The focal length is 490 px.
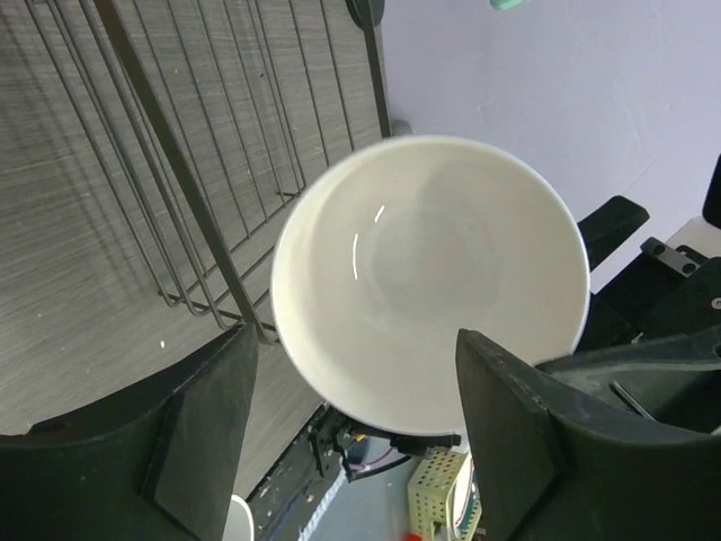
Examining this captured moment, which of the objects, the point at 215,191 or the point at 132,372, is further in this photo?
the point at 215,191

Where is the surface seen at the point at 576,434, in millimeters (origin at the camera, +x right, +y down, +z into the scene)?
(30, 22, 66)

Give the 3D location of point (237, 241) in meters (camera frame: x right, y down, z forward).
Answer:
(-0.111, -0.026, 0.437)

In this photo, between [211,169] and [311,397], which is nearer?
[211,169]

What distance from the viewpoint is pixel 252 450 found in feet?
1.54

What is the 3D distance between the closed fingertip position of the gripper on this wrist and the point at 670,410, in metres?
0.14

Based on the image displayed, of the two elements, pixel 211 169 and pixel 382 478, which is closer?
pixel 211 169

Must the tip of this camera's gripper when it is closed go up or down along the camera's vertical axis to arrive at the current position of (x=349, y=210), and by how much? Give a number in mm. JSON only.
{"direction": "up", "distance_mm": 42}

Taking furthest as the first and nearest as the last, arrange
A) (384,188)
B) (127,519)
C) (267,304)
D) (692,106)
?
(692,106) → (267,304) → (384,188) → (127,519)

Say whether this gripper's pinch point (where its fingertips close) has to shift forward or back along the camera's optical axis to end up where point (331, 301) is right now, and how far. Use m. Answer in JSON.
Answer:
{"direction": "forward", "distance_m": 0.047}

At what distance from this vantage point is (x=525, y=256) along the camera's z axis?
186 millimetres

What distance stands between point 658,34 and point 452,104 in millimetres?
280

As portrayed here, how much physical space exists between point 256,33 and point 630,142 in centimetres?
53.2

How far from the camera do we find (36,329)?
0.28 meters

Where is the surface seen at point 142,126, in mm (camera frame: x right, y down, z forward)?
(-153, -100, 339)

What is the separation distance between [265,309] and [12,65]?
0.923 feet

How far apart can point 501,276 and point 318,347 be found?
78 millimetres

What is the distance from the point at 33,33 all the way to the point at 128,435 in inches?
11.62

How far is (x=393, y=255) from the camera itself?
20.0 centimetres

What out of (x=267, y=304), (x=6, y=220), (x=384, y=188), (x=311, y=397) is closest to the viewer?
(x=384, y=188)

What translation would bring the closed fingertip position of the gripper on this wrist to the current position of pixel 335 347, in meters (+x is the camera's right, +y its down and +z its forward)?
(-0.008, 0.012, 0.045)

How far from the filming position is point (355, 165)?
0.552ft

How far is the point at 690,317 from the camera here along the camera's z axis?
0.22m

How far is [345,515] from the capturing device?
0.66 m

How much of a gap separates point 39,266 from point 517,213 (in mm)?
261

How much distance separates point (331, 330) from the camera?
195 millimetres

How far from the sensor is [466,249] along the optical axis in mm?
197
